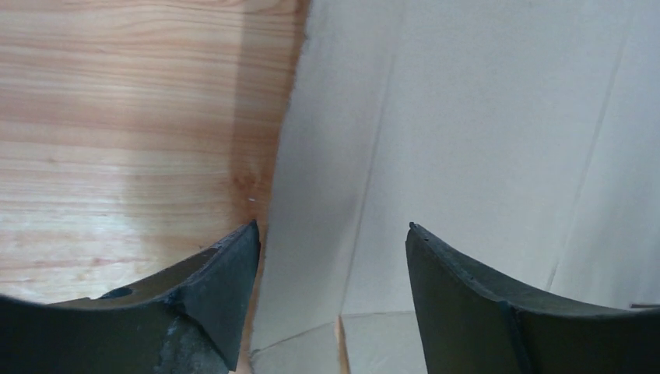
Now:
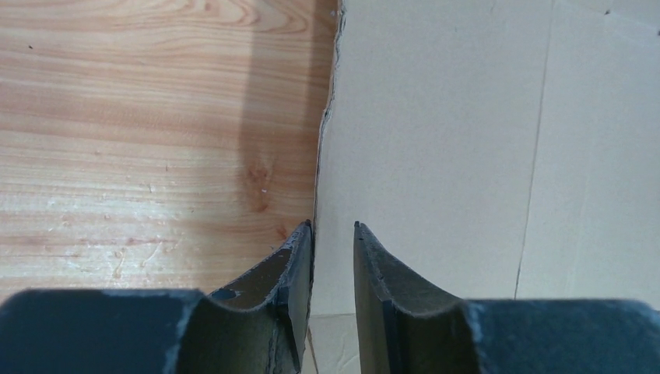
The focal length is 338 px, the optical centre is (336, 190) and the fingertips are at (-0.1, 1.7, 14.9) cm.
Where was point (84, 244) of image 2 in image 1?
[40, 267]
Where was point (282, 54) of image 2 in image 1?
[274, 41]
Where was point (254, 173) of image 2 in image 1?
[240, 180]
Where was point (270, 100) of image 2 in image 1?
[261, 95]
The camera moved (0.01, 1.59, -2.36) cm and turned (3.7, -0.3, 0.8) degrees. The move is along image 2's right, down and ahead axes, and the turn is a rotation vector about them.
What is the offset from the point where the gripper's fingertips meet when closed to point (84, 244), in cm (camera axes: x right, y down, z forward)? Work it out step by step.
In image 1: (40, 267)
Lens distortion: small
With the camera's turn undone = (40, 267) rotated by (-3.7, 0.3, -0.8) degrees = (39, 294)
Parallax in y = 294 - 244 = 50 px
Pixels from centre = 294 - 190 = 104 px
Depth = (focal length * move down - pixels from centre * move ahead) / parallax = (338 * 1.59 - 104 * (-2.36)) / 50 = (537.42 - (-245.44)) / 50 = 782.86 / 50 = 15.7 cm
Right of the camera: about -11.9 cm
Down from the camera: about 2.5 cm
From the fingertips = (right, down, depth) - fingertips = (-11.9, 2.5, 15.7) - (-0.1, 1.7, 14.9) = (-11.8, 0.8, 0.8) cm
Between the fingers? no
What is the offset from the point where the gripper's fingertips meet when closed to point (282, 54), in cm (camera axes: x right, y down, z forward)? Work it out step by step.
In image 1: (274, 41)
Lens distortion: small
With the camera's turn undone = (274, 41) rotated by (-3.7, 0.3, -0.8) degrees = (276, 67)
Parallax in y = 67 - 54 = 13 px
Pixels from centre = 67 - 190 = -123 px
Depth = (focal length * move down - pixels from centre * move ahead) / parallax = (338 * 1.59 - (-123) * (-2.36)) / 13 = (537.42 - 290.28) / 13 = 247.14 / 13 = 19.0 cm
Right of the camera = (x - centre x) * depth / focal length = (282 - 336) * 19.0 / 338 = -3.0 cm
Down from the camera = (y - centre y) * depth / focal length = (54 - 190) * 19.0 / 338 = -7.6 cm
From the fingertips = (right, down, depth) - fingertips = (-3.0, -7.6, 19.0) - (-0.1, 1.7, 14.9) = (-2.9, -9.3, 4.1) cm
Between the fingers? no
